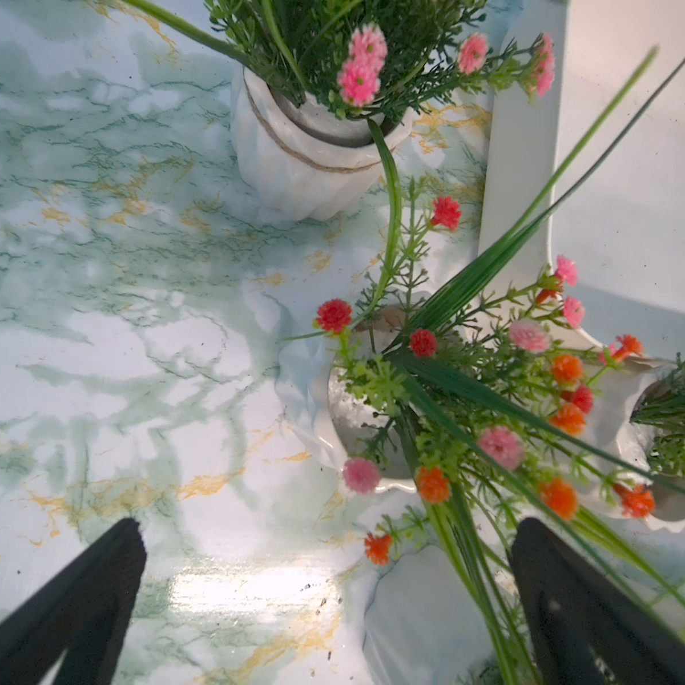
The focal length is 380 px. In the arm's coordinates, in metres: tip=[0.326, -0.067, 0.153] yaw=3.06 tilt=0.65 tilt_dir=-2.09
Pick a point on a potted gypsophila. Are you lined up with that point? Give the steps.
Potted gypsophila: pixel (311, 153)
Going straight down, the gripper lands at: (248, 440)
Error right in the picture ≈ 0.016 m
Error up in the picture ≈ 0.129 m
Picture right, in the arm's axes = (cos(yaw), sin(yaw)) = (cos(3.06), sin(3.06)) = (-0.997, 0.082)
Picture up, in the arm's axes = (-sin(yaw), cos(yaw)) = (-0.082, -0.997)
Move = error right · picture right + error up · picture up = 0.016 · (-0.997, 0.082) + 0.129 · (-0.082, -0.997) = (-0.027, -0.127) m
Target = tip + move = (0.326, -0.067) + (-0.027, -0.127) = (0.299, -0.194) m
Length of the move = √((-0.027)² + (-0.127)²) = 0.130 m
Lined up (within 0.02 m)? 0.130 ≥ 0.02, so no
